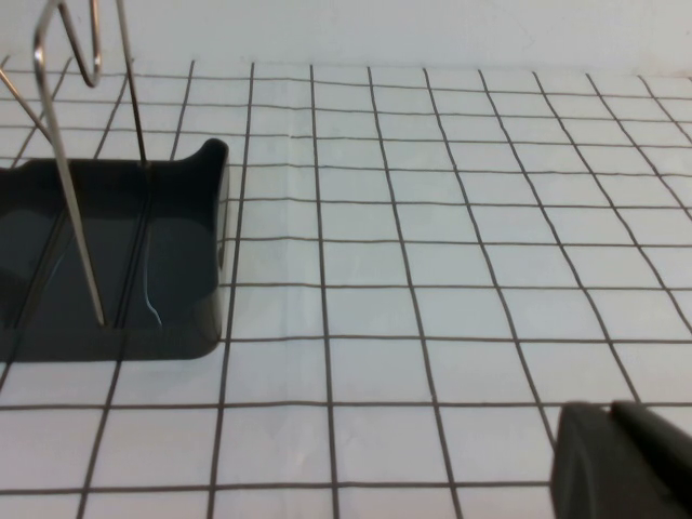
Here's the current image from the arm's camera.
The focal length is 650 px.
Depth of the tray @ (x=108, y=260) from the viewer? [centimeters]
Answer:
The camera is 36.3 cm from the tray @ (x=108, y=260).
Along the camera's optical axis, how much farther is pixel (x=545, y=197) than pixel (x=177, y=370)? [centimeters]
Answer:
Something like 13.0 cm.
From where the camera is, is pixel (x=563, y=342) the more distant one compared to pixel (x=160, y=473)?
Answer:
yes
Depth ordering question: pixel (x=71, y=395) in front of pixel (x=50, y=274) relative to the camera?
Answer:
yes
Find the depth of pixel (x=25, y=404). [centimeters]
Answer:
Roughly 28.7 cm from the viewpoint.
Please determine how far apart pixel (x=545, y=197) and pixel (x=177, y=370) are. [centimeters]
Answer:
Around 26.8 cm.
